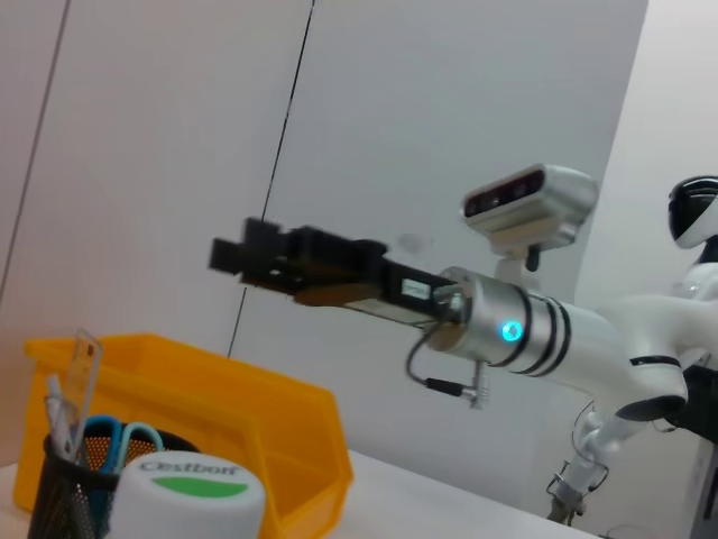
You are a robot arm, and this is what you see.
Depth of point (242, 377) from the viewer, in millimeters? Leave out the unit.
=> 561
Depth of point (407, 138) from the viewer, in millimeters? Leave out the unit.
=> 852
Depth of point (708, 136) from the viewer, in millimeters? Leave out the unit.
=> 2207
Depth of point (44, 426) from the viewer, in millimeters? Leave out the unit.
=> 475
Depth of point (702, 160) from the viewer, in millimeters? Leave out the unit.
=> 2210
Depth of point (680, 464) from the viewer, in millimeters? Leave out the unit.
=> 2143
